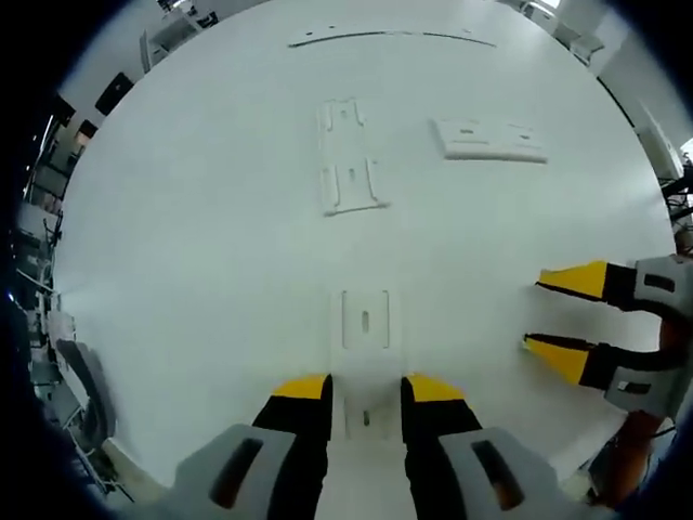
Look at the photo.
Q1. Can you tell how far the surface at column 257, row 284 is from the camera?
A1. Roughly 134 millimeters.

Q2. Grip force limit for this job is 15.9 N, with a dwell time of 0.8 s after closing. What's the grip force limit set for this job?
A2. The grip force limit is 15.9 N.

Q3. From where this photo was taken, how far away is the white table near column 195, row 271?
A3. Roughly 139 millimeters.

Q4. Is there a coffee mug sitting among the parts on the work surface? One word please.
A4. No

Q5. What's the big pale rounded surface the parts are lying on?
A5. A white table

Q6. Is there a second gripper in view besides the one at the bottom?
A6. Yes, another gripper is reaching in from the right side.

